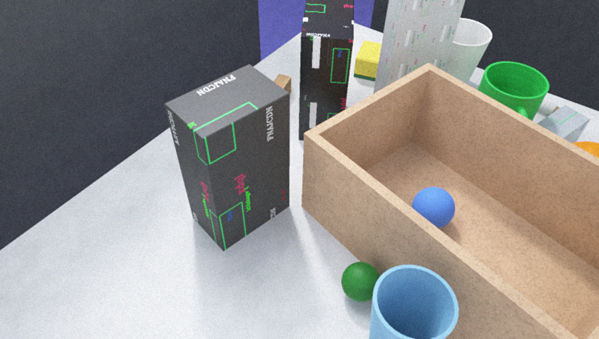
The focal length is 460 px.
Input: distance from camera to the point at (501, 310)? No need to be exact.
Output: From the lens, the point at (501, 310) is about 36 cm away.
Input: Between the ball at (434, 205) and the point at (434, 129), how much farther out is the latter? No need to be exact.
Output: In this image, the point at (434, 129) is behind the ball at (434, 205) by roughly 9 cm.
Input: Which has more distance from the camera: the point at (56, 72) or the point at (324, 2)?
Output: Between the point at (324, 2) and the point at (56, 72), the more distant from the lens is the point at (56, 72).
Input: How long would a straight line from the point at (501, 310) to the ball at (434, 205) be? No need to be exact.
Output: The real-world distance between the point at (501, 310) and the ball at (434, 205) is approximately 16 cm.
Input: Going by depth from the camera, is the point at (574, 320) the nearer one relative to the point at (87, 204)?
Output: yes
Input: depth of the box at (324, 61)
No need to be exact.
Output: From the viewpoint of this photo, the box at (324, 61) is 53 cm away.
Input: depth of the point at (391, 139)
No need to be exact.
Output: From where the picture was taken, the point at (391, 139) is about 59 cm away.
